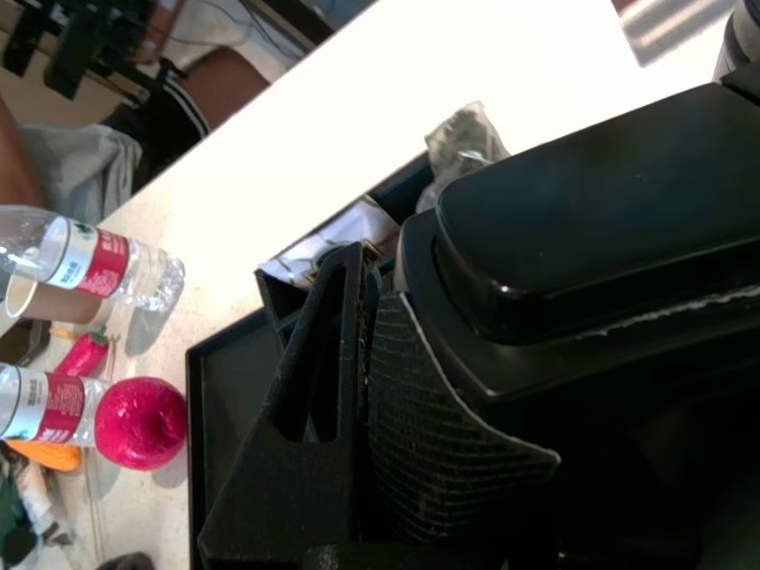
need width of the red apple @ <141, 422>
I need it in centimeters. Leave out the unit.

7.4

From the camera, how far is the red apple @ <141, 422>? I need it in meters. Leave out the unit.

0.468

